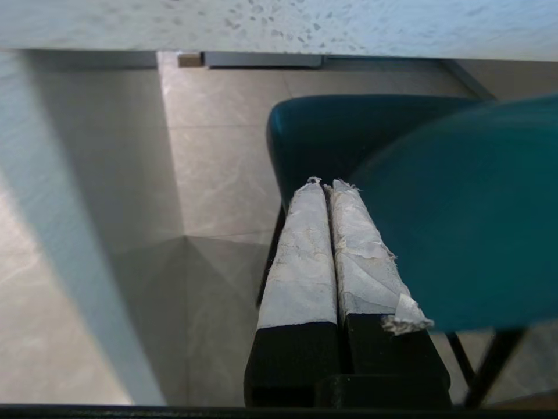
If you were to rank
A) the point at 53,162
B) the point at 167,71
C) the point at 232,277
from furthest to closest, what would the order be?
the point at 167,71, the point at 232,277, the point at 53,162

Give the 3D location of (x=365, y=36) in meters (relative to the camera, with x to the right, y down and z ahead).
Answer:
(0.046, -0.090, 0.197)

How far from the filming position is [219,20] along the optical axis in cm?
18.0

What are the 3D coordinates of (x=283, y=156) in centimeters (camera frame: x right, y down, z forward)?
(0.7, -7.1, 51.1)

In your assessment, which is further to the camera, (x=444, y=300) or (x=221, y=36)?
(x=444, y=300)

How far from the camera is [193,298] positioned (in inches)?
39.69

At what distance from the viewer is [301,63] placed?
6.592 feet

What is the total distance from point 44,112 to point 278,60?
1.92 metres

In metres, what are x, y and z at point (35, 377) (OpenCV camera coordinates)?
(-0.534, 0.369, 0.833)

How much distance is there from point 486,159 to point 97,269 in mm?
279

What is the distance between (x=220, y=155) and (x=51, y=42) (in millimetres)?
1310

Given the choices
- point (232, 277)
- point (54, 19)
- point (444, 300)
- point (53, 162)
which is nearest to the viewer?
point (54, 19)

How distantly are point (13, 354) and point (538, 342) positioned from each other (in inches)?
51.90

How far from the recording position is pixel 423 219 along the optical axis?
0.804 feet

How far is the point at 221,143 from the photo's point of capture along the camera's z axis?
153.1cm

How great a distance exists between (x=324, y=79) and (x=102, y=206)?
6.195ft

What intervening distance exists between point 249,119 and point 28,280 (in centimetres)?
103.4

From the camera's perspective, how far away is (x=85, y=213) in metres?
0.25

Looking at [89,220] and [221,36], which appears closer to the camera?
[221,36]

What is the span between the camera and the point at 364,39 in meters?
0.20

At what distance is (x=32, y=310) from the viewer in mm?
947

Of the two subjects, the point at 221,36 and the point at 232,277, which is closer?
the point at 221,36

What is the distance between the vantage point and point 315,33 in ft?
0.63
